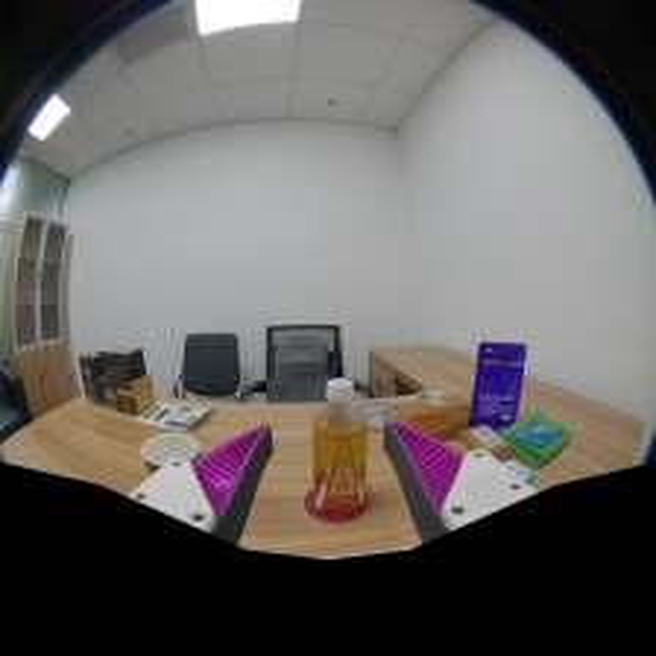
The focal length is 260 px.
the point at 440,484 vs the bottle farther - the bottle
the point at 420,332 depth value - 175.9 cm
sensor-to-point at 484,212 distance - 98.8 cm
